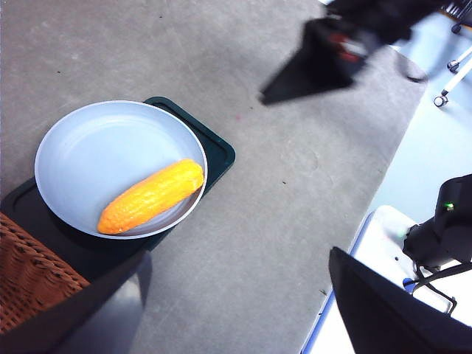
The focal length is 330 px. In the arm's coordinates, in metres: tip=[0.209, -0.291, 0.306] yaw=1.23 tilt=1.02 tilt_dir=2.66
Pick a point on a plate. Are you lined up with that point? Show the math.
Plate: at (103, 147)
Spot straight below the gripper: below the picture
Gap right in the picture ≈ -0.134 m
Gap up in the picture ≈ 0.257 m
Picture right, in the arm's axes = (cos(yaw), sin(yaw)) = (cos(1.23), sin(1.23)) = (0.334, 0.942)
Picture up, in the arm's axes = (-sin(yaw), cos(yaw)) = (-0.942, 0.334)
Move = gap right × picture right + gap up × picture up = -0.134 × (0.334, 0.942) + 0.257 × (-0.942, 0.334) = (-0.287, -0.040) m
New position = tip + move = (0.209, -0.291) + (-0.287, -0.040) = (-0.078, -0.331) m
Length of the move = √((-0.287)² + (-0.040)²) = 0.290 m
Lined up (within 0.02 m)? 0.290 ≥ 0.02, so no
